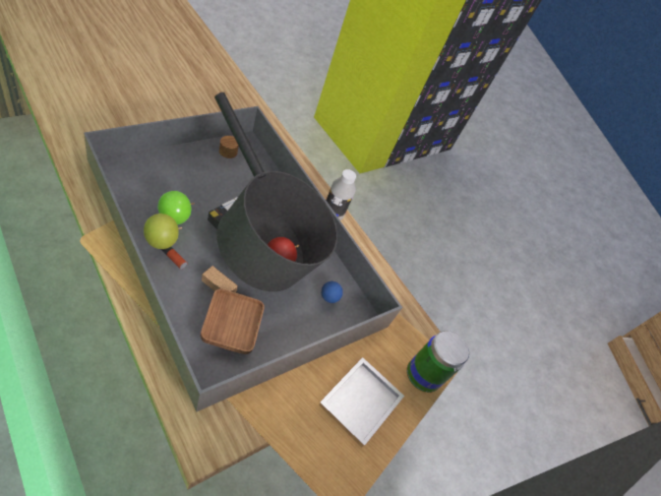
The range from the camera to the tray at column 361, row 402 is 86.7 cm.
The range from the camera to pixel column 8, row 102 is 203.8 cm.
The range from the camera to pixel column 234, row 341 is 84.6 cm.
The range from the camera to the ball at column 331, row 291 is 94.6 cm.
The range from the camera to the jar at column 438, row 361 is 84.4 cm.
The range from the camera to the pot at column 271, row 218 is 102.1 cm.
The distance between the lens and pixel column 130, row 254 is 89.6 cm.
